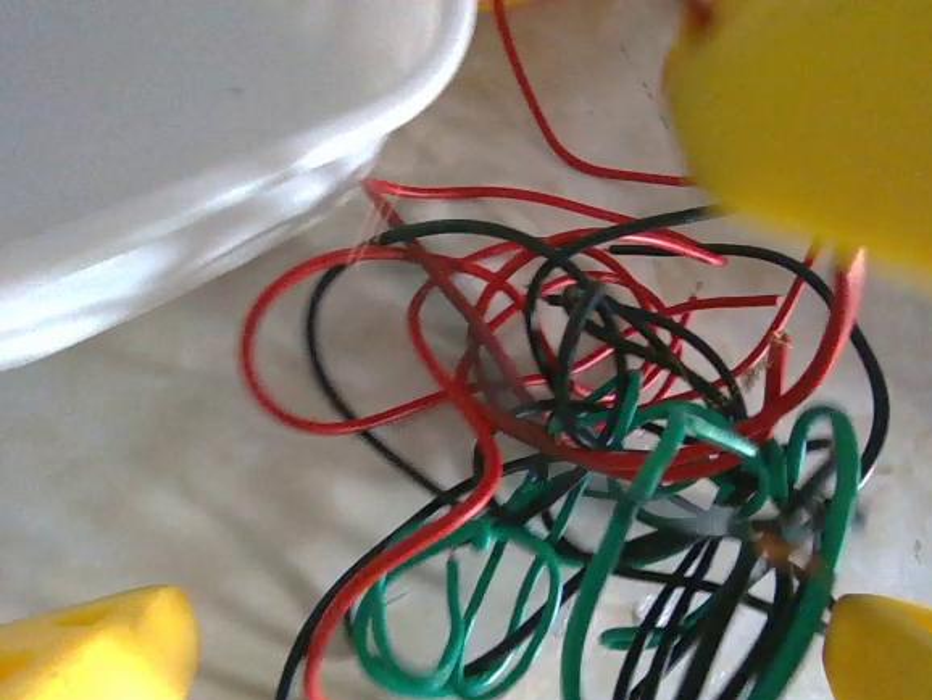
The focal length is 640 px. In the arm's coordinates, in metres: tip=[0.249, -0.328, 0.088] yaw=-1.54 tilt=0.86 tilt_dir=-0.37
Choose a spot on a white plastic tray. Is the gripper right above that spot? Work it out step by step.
White plastic tray: at (178, 133)
Going straight down, the gripper lands at: (391, 612)
Offset right in the image ≈ -0.065 m
Offset up in the image ≈ 0.120 m
Image right, in the arm's axes = (cos(yaw), sin(yaw)) = (cos(-1.54), sin(-1.54)) = (0.031, -1.000)
Image up, in the arm's axes = (-sin(yaw), cos(yaw)) = (1.000, 0.031)
Move = offset right × image right + offset up × image up = -0.065 × (0.031, -1.000) + 0.120 × (1.000, 0.031) = (0.118, 0.069) m
Target = tip + move = (0.249, -0.328) + (0.118, 0.069) = (0.367, -0.259) m
Length of the move = √(0.118² + 0.069²) = 0.137 m
Lined up (within 0.02 m)? 0.137 ≥ 0.02, so no
